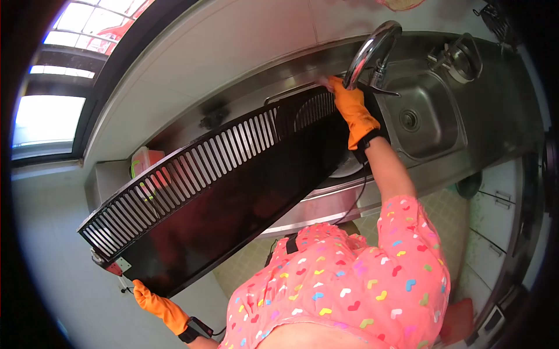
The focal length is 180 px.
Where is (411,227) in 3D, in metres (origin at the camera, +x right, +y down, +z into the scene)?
(0.183, 0.079, 0.201)

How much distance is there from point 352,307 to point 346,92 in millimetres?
437

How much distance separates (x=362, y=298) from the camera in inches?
6.10

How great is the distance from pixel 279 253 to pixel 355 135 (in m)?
0.38

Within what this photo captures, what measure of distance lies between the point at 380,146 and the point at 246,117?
0.29 meters

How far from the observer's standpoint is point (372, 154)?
1.207ft

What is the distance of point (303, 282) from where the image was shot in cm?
22.5

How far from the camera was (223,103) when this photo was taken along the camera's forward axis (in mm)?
587

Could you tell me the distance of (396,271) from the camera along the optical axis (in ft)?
0.51

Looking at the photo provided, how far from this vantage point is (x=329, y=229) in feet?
1.72

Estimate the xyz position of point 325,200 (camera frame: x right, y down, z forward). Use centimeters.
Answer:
(13.5, 8.9, 56.4)

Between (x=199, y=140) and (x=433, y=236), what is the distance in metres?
0.41

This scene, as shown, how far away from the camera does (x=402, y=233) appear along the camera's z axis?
203mm

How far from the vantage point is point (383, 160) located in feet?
1.11

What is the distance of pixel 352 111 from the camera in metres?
0.39

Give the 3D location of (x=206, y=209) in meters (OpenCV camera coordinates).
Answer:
(-0.227, 0.107, 0.481)
